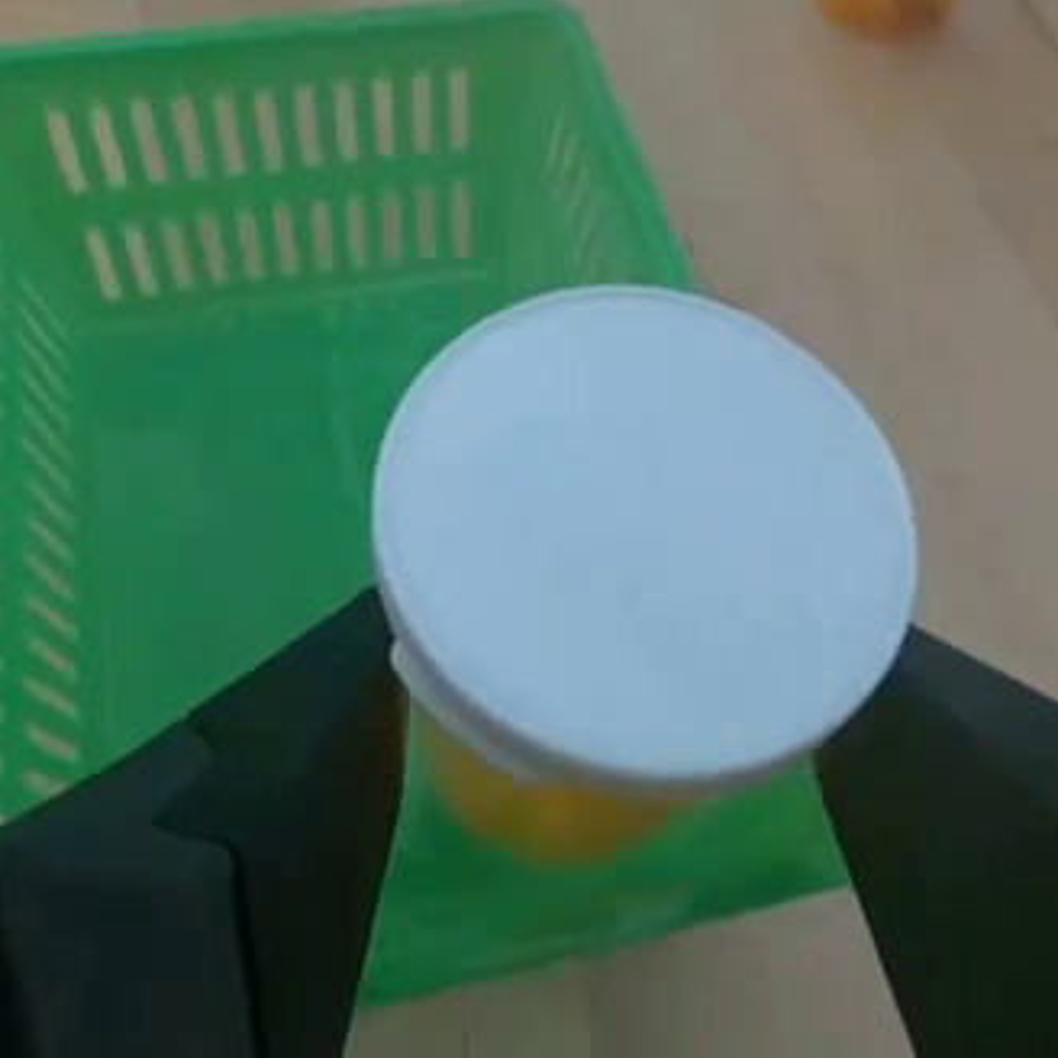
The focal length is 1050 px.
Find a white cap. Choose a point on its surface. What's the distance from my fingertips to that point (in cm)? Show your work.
Where the fingertips would meet: at (610, 653), depth ≈ 10.9 cm
White cap: at (646, 514), depth ≈ 8.6 cm
Forward = object depth - fingertip depth = 8.6 - 10.9 = -2.3 cm
Right of the fingertips ≈ 0.1 cm
Down from the fingertips ≈ -1.5 cm
Straight-line distance = √(forward² + right² + down²) = √((-2.3)² + 0.1² + (-1.5)²) = 2.7 cm
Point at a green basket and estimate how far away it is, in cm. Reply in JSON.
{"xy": [214, 214], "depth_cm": 19.6}
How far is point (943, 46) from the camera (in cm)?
27.7
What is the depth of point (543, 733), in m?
0.08
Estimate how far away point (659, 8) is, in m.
0.28
